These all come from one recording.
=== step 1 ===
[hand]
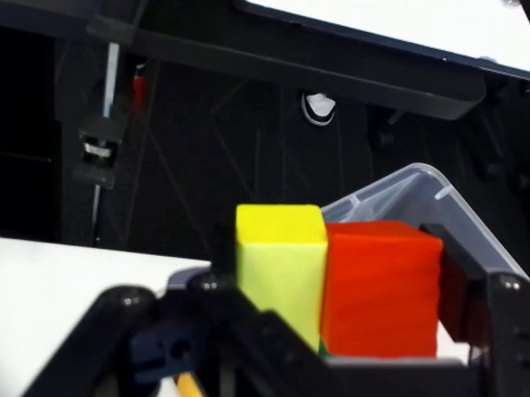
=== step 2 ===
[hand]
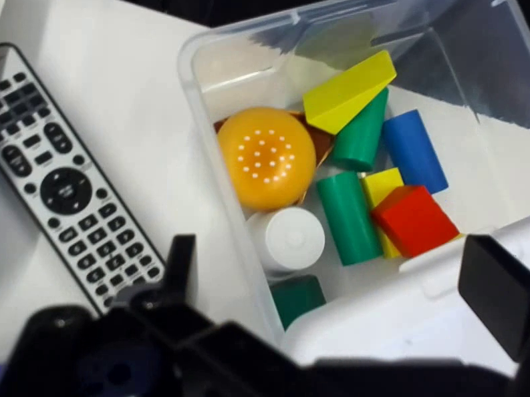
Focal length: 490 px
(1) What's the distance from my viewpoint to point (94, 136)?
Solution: 31 centimetres
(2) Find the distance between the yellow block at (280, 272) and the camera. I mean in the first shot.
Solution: 14 centimetres
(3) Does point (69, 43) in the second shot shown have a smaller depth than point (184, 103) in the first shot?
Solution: Yes
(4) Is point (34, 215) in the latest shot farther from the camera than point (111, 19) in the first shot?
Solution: Yes
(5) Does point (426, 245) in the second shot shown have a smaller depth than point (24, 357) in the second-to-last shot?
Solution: No
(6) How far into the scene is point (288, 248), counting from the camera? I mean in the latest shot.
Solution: 29 centimetres
